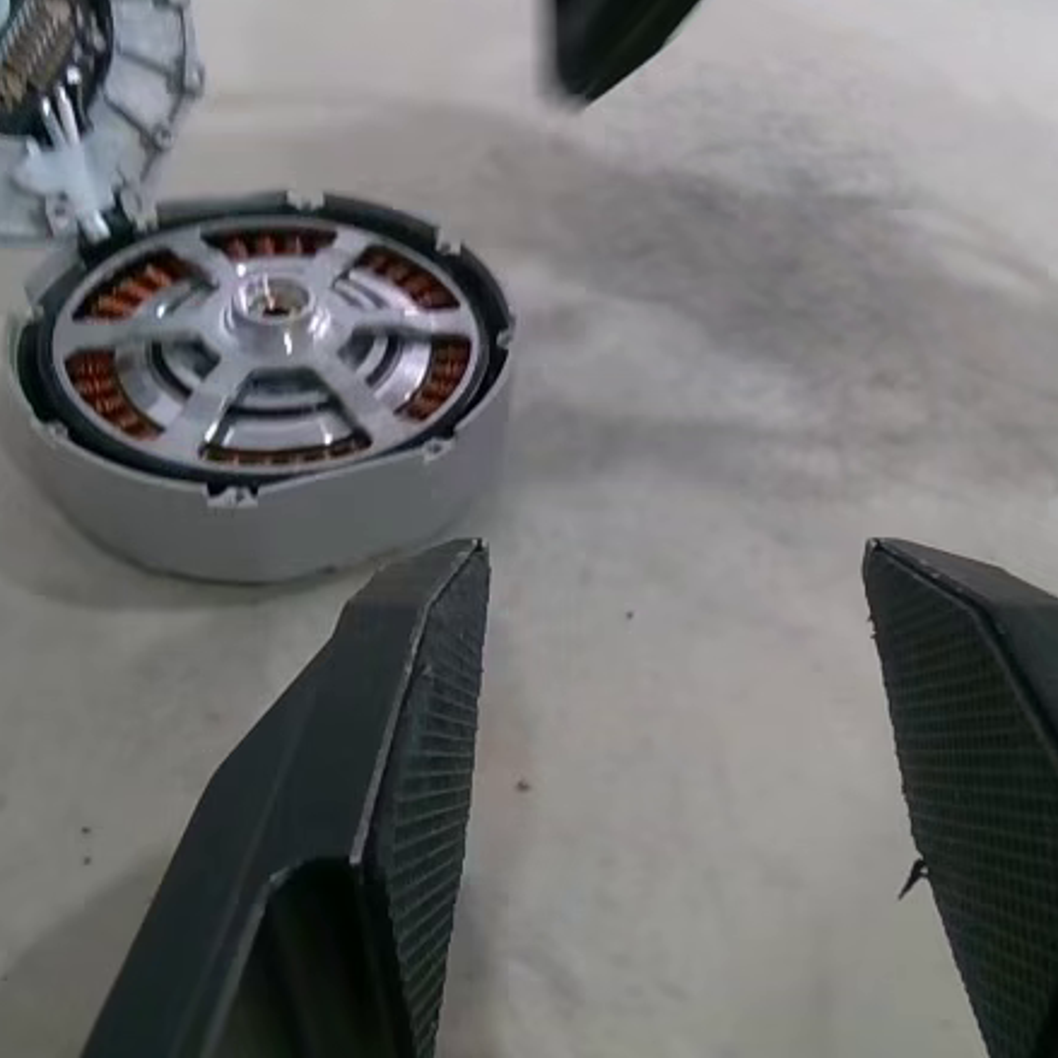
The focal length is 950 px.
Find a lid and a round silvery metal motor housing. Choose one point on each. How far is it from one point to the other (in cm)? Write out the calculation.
Lid: at (10, 75), depth ≈ 17.0 cm
Round silvery metal motor housing: at (261, 384), depth ≈ 17.2 cm
Difference across the image ≈ 7.3 cm
Depth difference = 17.2 − 17.0 = 0.2 cm
Total distance = √(difference across the image² + depth difference²) = √(7.3² + 0.2²) = 7.3 cm
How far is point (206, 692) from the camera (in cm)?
15.4
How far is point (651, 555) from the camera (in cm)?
19.1
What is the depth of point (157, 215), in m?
0.196
